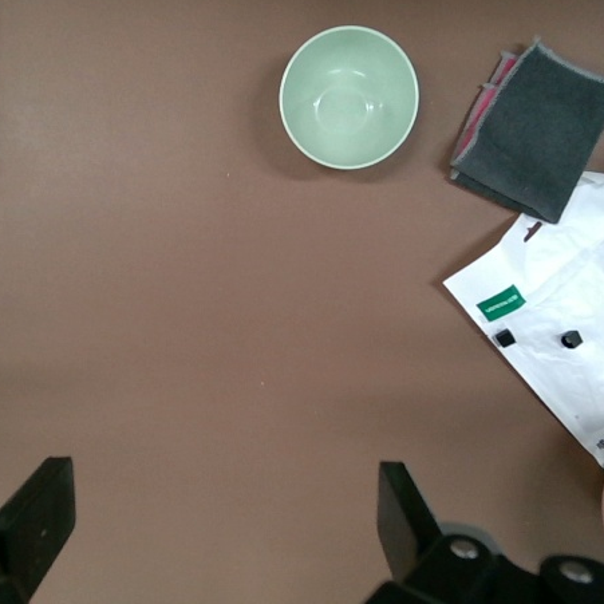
the green bowl near <348, 94> fingertip range - 41 centimeters
planar gripper move to the grey cloth near <524, 161> - right by 26 centimeters / up by 14 centimeters
the grey cloth near <524, 161> forward separation from the gripper tips along the tool axis - 34 centimeters
